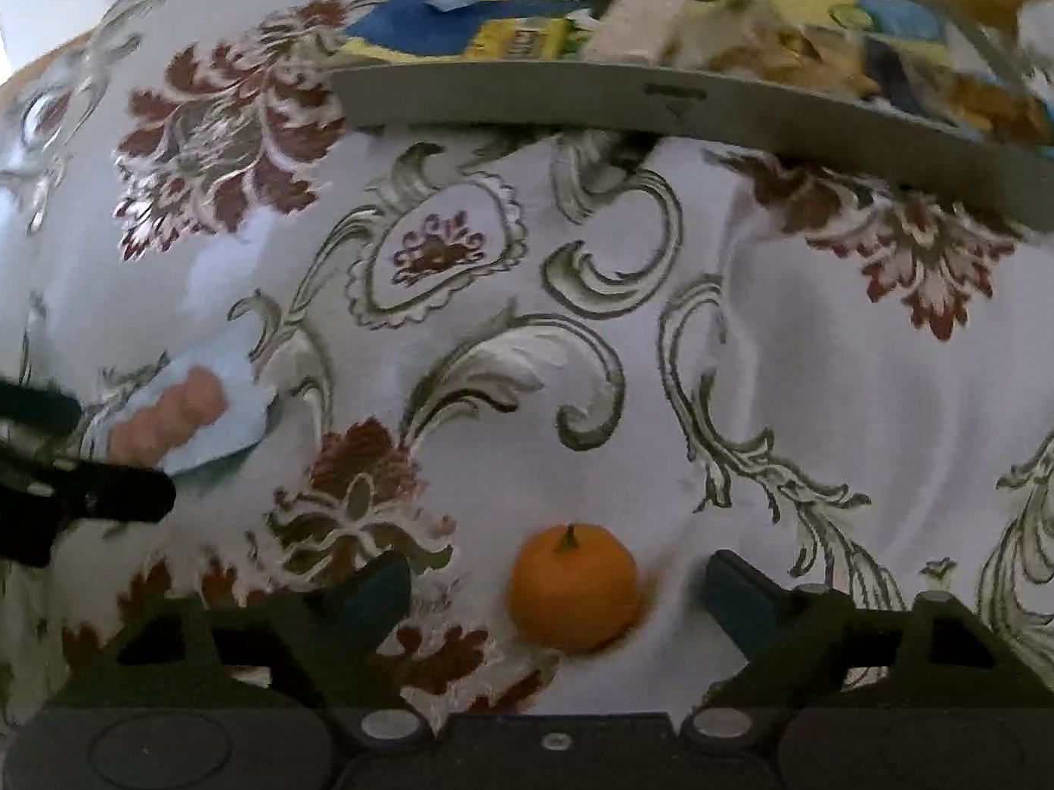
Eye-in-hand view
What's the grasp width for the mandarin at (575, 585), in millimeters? 39 millimeters
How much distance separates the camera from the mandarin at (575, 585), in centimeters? 14.3 centimeters
